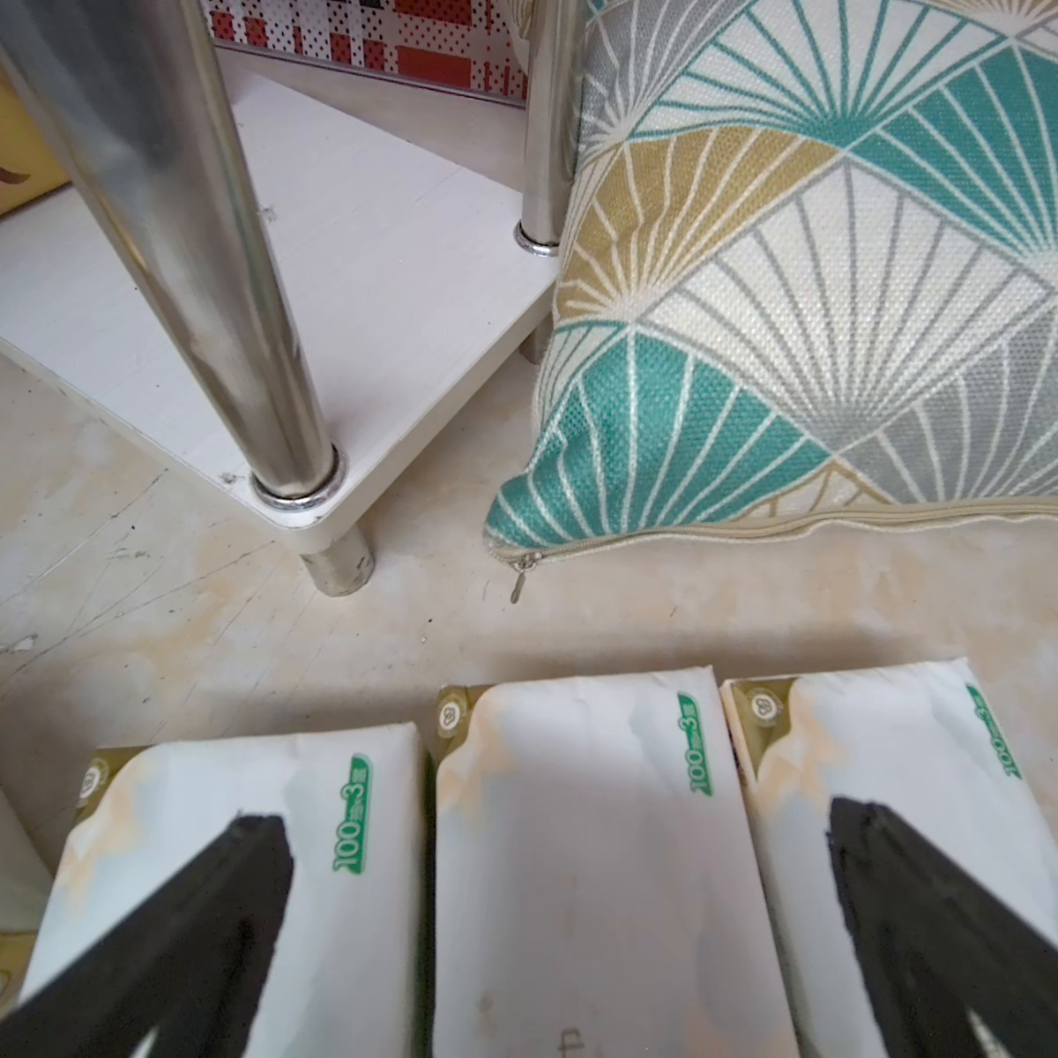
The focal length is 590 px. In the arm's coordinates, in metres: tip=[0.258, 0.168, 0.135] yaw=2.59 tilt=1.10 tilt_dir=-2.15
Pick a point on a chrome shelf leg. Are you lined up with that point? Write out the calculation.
Chrome shelf leg: pixel (216, 274)
Spot straight below the gripper: (543, 906)
Offset right in the picture ~ -0.081 m
Offset up in the picture ~ 0.103 m
Picture right, in the arm's axes = (cos(yaw), sin(yaw)) = (cos(2.59), sin(2.59)) = (-0.852, 0.524)
Picture up, in the arm's axes = (-sin(yaw), cos(yaw)) = (-0.524, -0.852)
Move = offset right * picture right + offset up * picture up = -0.081 * (-0.852, 0.524) + 0.103 * (-0.524, -0.852) = (0.015, -0.130) m
New position = tip + move = (0.258, 0.168) + (0.015, -0.130) = (0.273, 0.038) m
Distance to move = sqrt(0.015**2 + (-0.130)**2) = 0.131 m
Lined up (within 0.02 m)? 0.131 >= 0.02, so no
